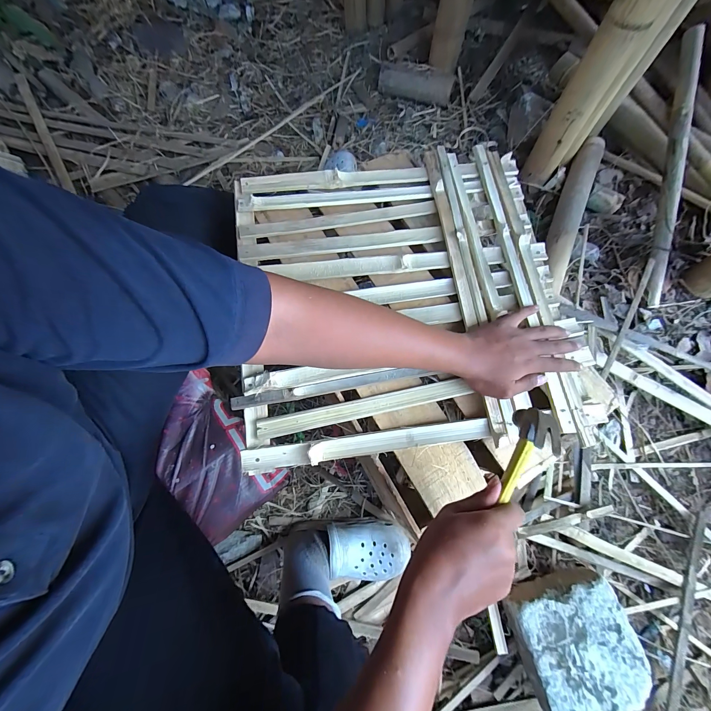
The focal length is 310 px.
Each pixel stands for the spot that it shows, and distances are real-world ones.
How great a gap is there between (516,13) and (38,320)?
1701 millimetres

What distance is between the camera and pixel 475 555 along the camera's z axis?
0.914ft

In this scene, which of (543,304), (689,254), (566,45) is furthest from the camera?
(566,45)

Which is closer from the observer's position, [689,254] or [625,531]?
[625,531]

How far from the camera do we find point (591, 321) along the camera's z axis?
77.7 cm

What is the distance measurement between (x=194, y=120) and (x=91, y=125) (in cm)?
29.7

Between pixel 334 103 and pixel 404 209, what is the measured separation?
89.7 cm

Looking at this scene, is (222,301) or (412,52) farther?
(412,52)

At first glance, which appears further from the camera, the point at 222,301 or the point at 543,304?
the point at 543,304

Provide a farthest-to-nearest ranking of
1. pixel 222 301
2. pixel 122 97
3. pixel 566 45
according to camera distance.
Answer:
pixel 566 45
pixel 122 97
pixel 222 301

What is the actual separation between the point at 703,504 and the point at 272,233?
1.115 meters

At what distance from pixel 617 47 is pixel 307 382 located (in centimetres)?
97.1

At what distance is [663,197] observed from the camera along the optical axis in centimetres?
85.0

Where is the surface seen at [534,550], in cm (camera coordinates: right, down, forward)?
(40.9, 44.6, 70.7)

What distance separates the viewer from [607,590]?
58.4cm

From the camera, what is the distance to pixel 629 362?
834 millimetres

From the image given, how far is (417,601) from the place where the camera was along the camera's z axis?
0.888ft

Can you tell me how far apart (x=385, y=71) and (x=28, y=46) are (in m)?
1.137

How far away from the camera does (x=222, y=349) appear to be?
0.250 meters

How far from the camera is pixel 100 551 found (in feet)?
0.826

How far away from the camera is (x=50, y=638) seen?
186 millimetres

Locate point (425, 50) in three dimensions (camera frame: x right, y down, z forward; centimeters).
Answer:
(24.9, -108.9, 110.1)

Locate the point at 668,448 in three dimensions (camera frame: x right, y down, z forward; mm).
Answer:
(772, 230, 763)
